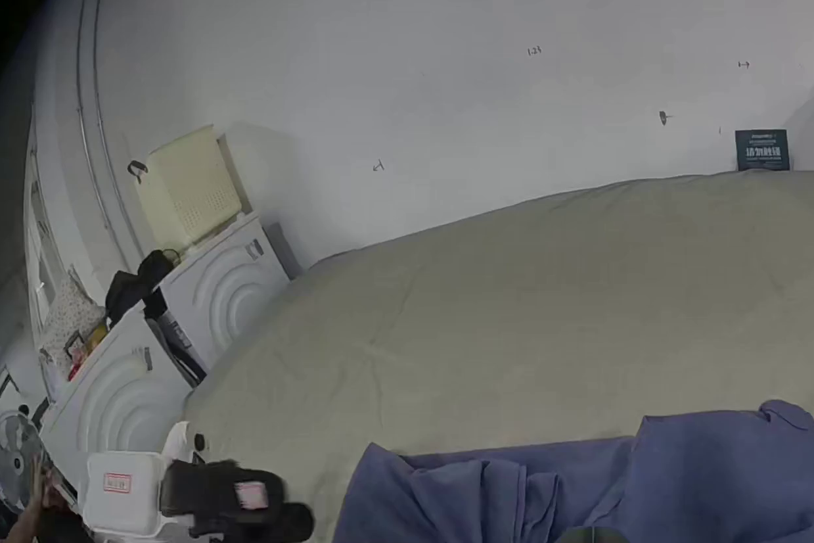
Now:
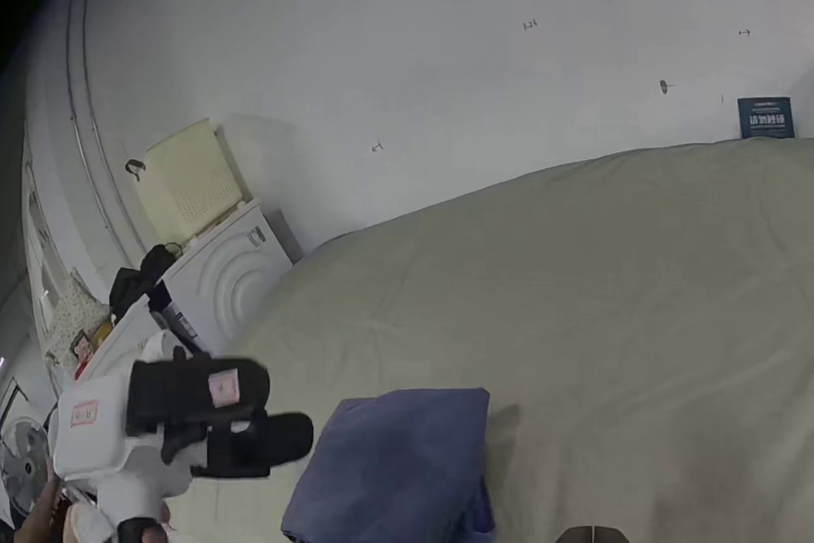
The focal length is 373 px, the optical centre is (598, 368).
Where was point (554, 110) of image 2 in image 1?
[555, 137]
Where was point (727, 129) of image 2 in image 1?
[724, 160]
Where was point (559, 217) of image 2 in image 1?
[558, 246]
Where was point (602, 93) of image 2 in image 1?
[602, 122]
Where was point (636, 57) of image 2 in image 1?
[637, 87]
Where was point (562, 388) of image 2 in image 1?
[560, 421]
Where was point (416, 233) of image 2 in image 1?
[415, 256]
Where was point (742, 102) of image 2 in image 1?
[739, 134]
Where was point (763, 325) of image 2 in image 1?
[758, 362]
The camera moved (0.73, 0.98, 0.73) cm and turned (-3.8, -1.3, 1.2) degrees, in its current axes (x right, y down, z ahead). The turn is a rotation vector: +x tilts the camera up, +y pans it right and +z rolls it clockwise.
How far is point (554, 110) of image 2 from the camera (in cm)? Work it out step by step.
Match in image 1: (555, 137)
Lens distortion: too large to triangulate
Depth by eye ≈ 95.3 cm
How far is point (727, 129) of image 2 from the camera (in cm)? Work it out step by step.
Match in image 1: (724, 160)
Lens distortion: too large to triangulate
Depth by eye ≈ 96.5 cm
